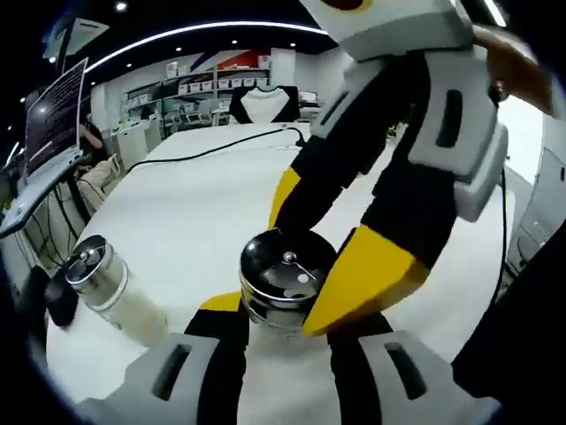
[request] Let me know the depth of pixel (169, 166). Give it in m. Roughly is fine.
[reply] 0.40 m
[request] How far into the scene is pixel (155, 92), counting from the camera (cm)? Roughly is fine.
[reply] 224 cm
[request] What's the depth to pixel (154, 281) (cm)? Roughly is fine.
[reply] 14 cm
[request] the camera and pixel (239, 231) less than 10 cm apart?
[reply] No
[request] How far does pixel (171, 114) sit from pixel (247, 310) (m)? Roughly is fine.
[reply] 4.85 m
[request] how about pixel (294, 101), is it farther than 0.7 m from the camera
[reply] Yes
